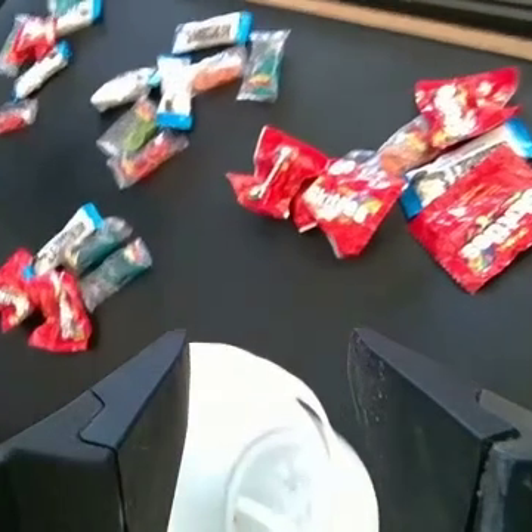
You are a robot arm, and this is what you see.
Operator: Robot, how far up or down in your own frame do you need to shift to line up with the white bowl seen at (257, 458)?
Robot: down: 0.183 meters
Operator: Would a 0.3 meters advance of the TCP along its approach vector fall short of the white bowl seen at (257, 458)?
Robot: no
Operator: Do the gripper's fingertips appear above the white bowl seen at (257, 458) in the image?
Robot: yes
